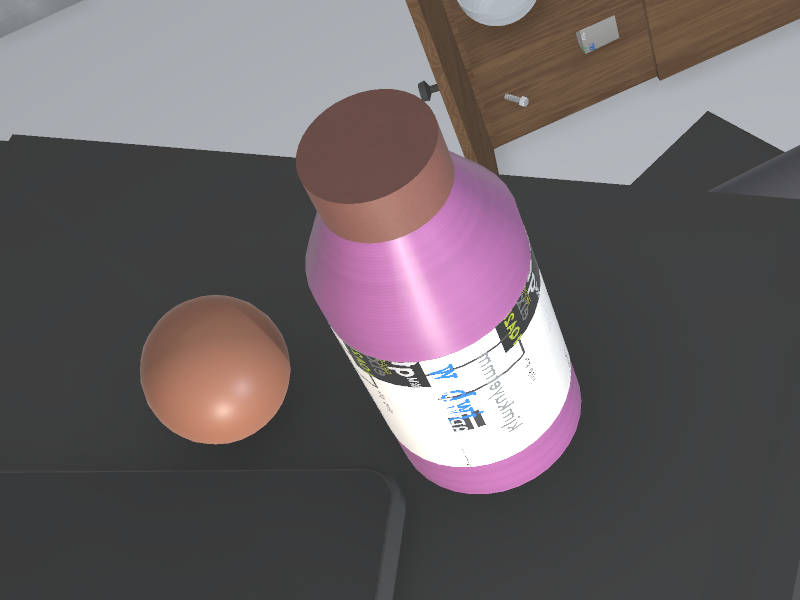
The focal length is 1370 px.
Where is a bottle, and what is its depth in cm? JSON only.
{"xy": [435, 295], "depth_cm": 28.3}
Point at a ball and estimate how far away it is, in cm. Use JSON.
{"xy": [215, 369], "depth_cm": 34.6}
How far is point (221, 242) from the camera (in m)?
0.420
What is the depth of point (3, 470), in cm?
38.4
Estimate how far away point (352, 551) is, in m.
0.337
